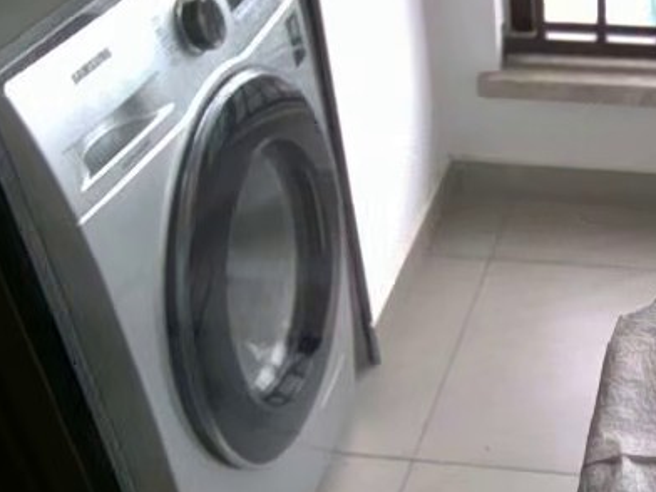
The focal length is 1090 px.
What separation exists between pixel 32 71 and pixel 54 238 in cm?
14.2

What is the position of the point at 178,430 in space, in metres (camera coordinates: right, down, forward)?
(-0.154, 0.199, 1.212)

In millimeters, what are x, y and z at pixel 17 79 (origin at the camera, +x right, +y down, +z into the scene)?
(-247, -132, 1030)

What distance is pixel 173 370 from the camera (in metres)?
1.198

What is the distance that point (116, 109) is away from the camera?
113.0 cm

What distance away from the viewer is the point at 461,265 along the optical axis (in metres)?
2.117

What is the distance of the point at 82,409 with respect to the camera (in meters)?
0.886

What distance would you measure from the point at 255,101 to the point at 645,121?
3.552 feet

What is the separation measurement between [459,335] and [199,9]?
0.883m

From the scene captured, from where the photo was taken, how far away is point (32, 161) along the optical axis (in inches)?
40.92

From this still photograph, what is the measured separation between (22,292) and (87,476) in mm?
169

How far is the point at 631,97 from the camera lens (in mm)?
2133

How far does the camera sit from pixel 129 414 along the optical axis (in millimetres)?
1162

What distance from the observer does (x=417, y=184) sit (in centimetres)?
213.8

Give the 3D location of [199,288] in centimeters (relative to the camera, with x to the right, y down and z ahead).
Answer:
(-12.7, 4.9, 121.2)

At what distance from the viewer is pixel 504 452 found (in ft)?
5.518

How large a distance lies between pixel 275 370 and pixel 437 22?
0.994 meters
